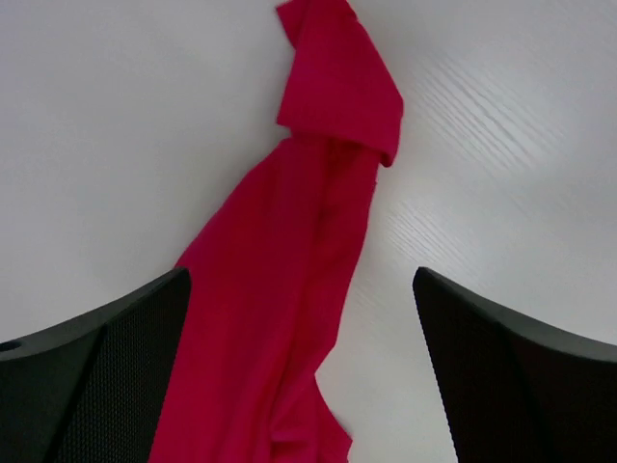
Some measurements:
quick q: point column 41, row 95 under 600 millimeters from the cam?

Yes

Which is at less depth: point column 235, row 429 or point column 423, row 297?

point column 423, row 297

How far is point column 423, row 297 to point column 515, row 73 (mm)? No need to be exact.

229

Estimate depth: point column 190, row 58. Use mm. No need to be exact.

297

How far back from the lens is point column 319, row 152 (mm)? No need to be exact.

261

Between point column 235, row 429 and point column 498, row 112, how far is it (mm)? No need to be exact.

331

